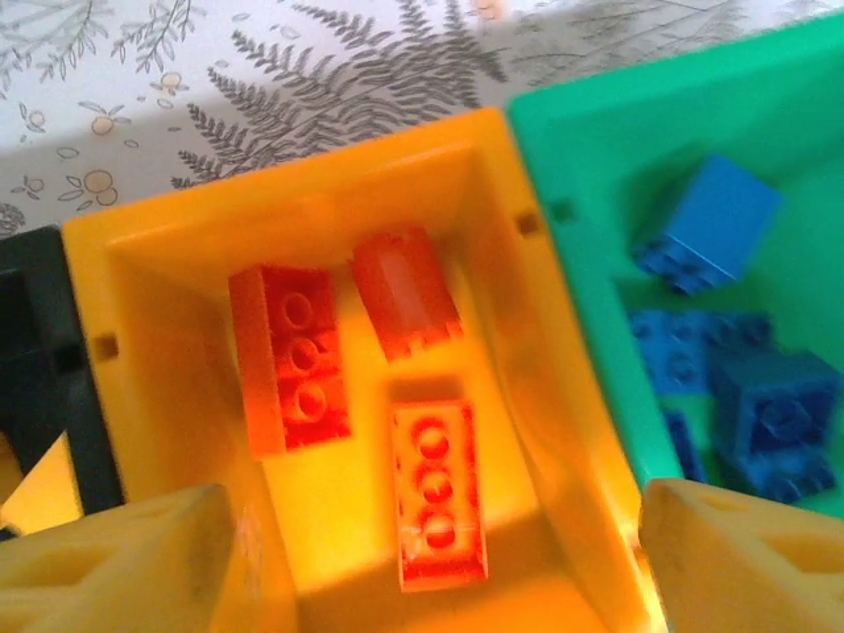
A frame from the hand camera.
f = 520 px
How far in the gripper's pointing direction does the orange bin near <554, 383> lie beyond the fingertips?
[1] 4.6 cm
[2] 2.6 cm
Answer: [1]
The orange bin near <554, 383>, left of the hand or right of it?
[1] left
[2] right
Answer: [2]
